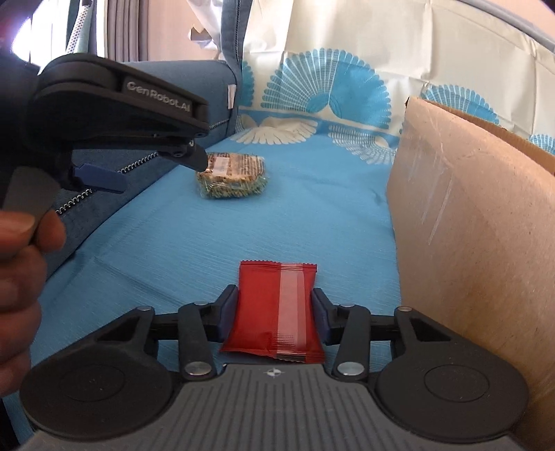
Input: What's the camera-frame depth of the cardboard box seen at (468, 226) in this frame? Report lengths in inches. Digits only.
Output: 3.7
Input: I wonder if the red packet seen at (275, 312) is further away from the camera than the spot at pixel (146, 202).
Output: no
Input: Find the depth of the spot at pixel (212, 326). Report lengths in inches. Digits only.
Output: 3.6
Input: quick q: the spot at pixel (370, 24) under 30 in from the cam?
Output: yes
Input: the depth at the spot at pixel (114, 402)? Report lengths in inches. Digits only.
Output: 1.5
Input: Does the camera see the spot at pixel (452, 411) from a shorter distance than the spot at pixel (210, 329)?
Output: yes
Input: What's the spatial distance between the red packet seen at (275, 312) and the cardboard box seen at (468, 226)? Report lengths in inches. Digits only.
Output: 4.0
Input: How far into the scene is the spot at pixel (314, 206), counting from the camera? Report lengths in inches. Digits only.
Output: 10.6
